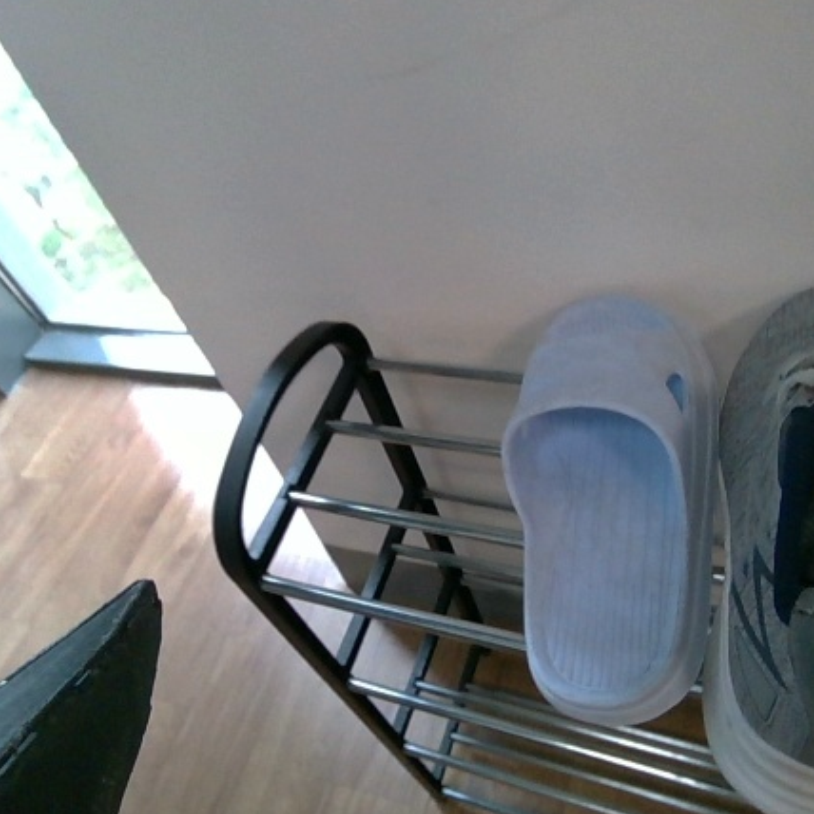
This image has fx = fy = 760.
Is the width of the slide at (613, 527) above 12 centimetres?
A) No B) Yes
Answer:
A
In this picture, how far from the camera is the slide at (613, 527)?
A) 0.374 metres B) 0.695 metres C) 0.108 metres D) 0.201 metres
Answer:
A
